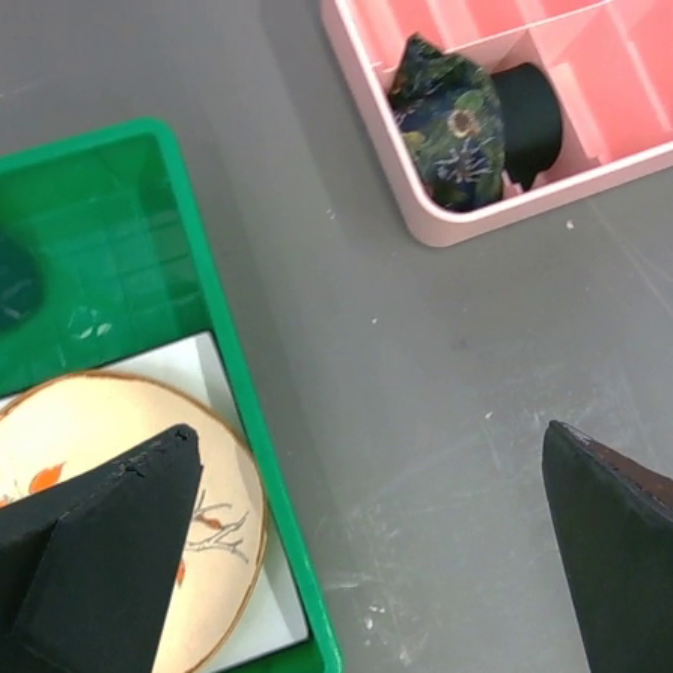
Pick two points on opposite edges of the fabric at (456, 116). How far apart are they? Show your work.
Physical size ~ 6.4 cm
Opposite edges: (405, 139), (498, 99)
Size in the image = sqrt((498 - 405)**2 + (139 - 99)**2) = 101 px
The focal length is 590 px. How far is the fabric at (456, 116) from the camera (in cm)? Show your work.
Depth = focal length * physical size / size in the image = 590 * 6.4 / 101 = 37.4 cm
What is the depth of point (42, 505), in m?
0.09
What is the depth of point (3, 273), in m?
0.35
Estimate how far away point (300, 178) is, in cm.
44.2
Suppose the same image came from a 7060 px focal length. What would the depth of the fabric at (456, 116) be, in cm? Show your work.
Depth = focal length * physical size / size in the image = 7060 * 6.4 / 101 = 447.4 cm
